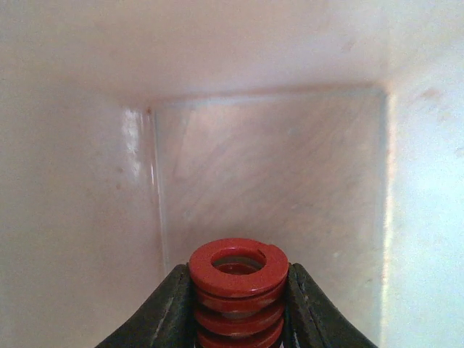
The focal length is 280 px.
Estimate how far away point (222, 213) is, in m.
0.115
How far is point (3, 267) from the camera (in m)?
0.152
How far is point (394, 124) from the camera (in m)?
0.096
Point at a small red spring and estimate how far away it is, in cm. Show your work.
Pixel: (225, 311)
Endpoints: (196, 293), (283, 293)
Span in the image = 283 - 196 = 87 px
Physical span ≈ 2.3 cm
Depth = focal length · physical span / span in the image = 280 · 2.3 / 87 = 7.4 cm
